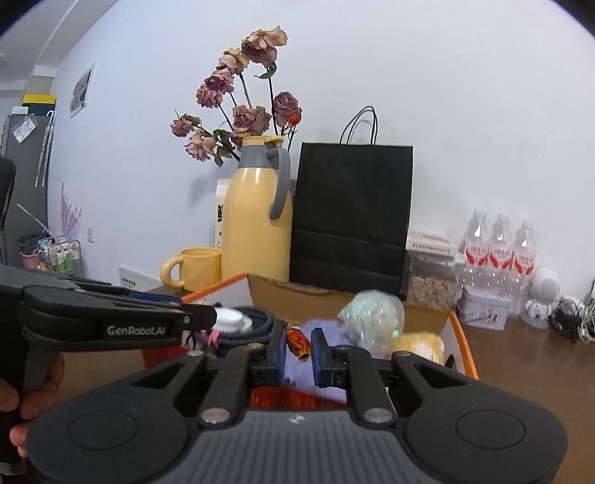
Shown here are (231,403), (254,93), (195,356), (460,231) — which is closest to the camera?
(231,403)

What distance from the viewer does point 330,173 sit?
0.567m

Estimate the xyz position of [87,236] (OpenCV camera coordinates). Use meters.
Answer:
(-1.272, -0.195, 1.303)

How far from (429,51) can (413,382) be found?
2.512 feet

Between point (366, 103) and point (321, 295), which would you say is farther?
point (366, 103)

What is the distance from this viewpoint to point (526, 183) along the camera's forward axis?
0.459 metres

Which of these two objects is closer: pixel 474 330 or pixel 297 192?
pixel 474 330

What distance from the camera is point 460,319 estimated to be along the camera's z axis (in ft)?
1.595

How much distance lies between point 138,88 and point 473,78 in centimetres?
128.6

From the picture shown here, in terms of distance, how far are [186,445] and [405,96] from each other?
28.66 inches

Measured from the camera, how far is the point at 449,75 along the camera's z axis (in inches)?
18.71

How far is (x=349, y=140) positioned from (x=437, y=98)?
254 mm

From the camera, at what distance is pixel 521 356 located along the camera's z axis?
338mm

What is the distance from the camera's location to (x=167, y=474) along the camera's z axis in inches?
1.37

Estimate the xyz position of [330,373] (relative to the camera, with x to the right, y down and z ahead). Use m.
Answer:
(0.011, 0.036, 0.091)

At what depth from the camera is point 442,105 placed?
508 millimetres

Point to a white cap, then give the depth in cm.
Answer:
(231, 320), 30.4 cm

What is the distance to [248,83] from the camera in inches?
27.62
